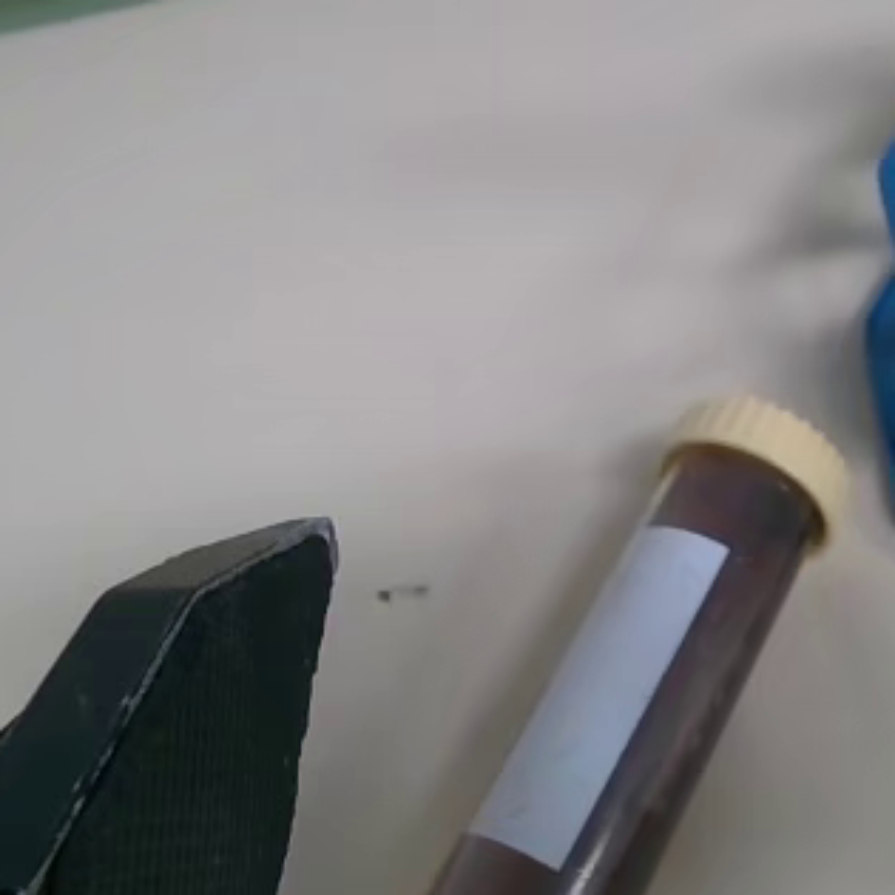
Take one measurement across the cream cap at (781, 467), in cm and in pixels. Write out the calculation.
Actual size ≈ 3.2 cm
Endpoints: (685, 417), (849, 503)
Apparent size = √((849 - 685)² + (503 - 417)²) = 185 px
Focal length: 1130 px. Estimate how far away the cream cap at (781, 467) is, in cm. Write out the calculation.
Distance from the camera = focal length · actual size / apparent size = 1130 · 3.2 / 185 = 19.5 cm
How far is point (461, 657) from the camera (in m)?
0.203
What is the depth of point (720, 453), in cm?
19.2
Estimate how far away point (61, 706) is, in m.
0.066
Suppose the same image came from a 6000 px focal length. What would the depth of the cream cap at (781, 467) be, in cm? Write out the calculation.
Distance from the camera = focal length · actual size / apparent size = 6000 · 3.2 / 185 = 103.8 cm
